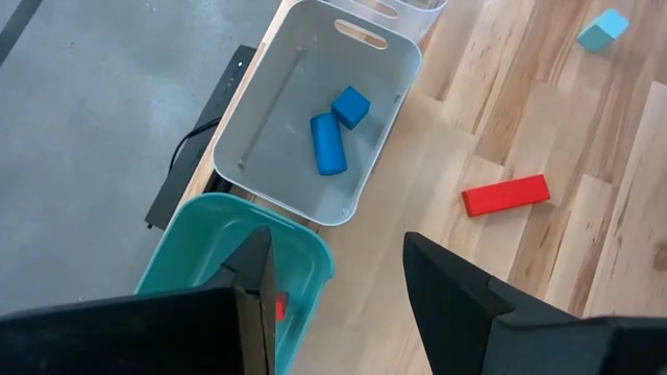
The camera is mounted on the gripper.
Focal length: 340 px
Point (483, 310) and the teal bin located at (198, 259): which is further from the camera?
teal bin located at (198, 259)
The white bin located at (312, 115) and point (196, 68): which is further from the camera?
point (196, 68)
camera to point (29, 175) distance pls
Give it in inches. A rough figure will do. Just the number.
48
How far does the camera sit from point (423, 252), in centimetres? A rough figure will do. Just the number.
9
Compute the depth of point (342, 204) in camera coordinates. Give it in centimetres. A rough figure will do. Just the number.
37
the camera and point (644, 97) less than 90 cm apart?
yes
